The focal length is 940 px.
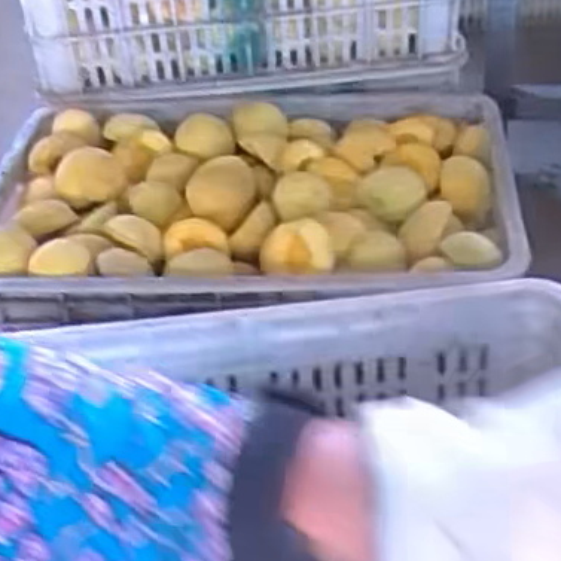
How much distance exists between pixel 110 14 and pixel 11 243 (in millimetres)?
342

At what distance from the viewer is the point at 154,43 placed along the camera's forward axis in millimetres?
1092

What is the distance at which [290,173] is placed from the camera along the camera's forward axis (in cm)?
94.4

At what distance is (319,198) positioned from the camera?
90.3 centimetres

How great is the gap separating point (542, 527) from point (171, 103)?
912 mm

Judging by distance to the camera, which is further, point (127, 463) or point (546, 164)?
point (546, 164)

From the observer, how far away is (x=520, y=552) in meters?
0.26

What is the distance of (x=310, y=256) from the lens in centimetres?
82.4

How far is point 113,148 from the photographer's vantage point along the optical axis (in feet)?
3.35

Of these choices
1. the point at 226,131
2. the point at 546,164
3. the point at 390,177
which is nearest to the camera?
the point at 390,177

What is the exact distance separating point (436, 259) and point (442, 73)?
0.39 meters

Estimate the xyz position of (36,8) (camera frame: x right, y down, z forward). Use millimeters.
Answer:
(-274, -306, 1044)

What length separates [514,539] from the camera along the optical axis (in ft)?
0.84

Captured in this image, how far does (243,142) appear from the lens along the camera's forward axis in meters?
1.00

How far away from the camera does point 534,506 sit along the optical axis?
0.26 m

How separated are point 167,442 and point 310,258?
0.54m

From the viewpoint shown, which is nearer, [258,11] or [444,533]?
[444,533]

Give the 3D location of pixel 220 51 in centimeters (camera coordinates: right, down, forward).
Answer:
(-7.1, -27.2, 110.8)

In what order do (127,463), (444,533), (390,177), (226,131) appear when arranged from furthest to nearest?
(226,131) → (390,177) → (127,463) → (444,533)

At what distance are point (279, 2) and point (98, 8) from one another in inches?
8.07

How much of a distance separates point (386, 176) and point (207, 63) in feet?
1.02

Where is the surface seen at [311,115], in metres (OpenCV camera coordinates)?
(0.036, -0.193, 1.092)

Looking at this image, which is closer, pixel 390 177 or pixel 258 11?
pixel 390 177
